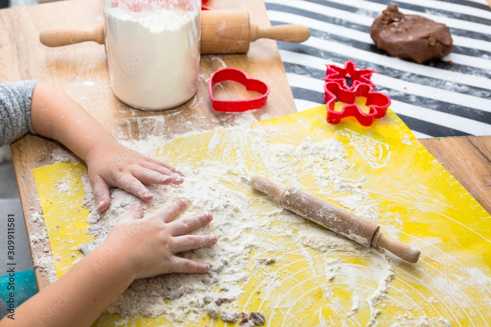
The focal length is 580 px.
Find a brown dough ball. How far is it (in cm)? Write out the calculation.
Location: (411, 36)
Endpoints: (371, 26), (453, 46)
Apparent size = √((453 - 371)² + (46 - 26)²) = 84 px
True size ≈ 12.4 cm
Depth = focal length × true size / apparent size = 580 × 12.4 / 84 = 85.6 cm
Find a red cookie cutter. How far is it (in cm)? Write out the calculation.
Location: (351, 107)
Endpoints: (324, 98), (387, 107)
Apparent size = √((387 - 324)² + (107 - 98)²) = 64 px
True size ≈ 8.4 cm
Depth = focal length × true size / apparent size = 580 × 8.4 / 64 = 76.1 cm
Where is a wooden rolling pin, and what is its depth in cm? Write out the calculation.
Location: (212, 34)
Endpoints: (39, 36), (308, 30)
Apparent size = √((308 - 39)² + (36 - 30)²) = 269 px
True size ≈ 37.7 cm
Depth = focal length × true size / apparent size = 580 × 37.7 / 269 = 81.3 cm
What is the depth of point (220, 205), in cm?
60.8
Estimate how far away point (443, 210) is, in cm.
63.3
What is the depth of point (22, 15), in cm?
85.9
